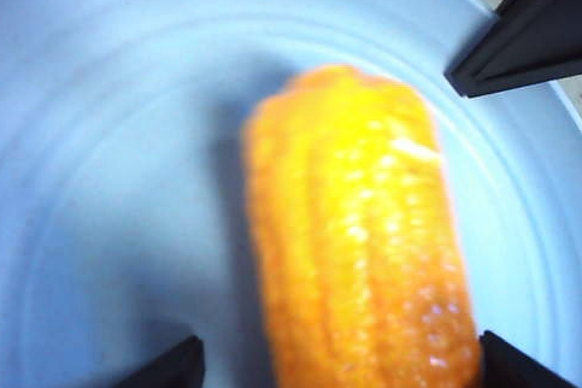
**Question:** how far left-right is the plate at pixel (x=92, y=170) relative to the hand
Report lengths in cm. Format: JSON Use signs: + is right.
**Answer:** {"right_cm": -6.2}

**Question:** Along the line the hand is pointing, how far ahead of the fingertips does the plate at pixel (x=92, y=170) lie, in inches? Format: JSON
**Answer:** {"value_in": 1.0}

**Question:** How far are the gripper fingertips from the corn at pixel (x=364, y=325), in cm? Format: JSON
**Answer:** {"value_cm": 2.1}

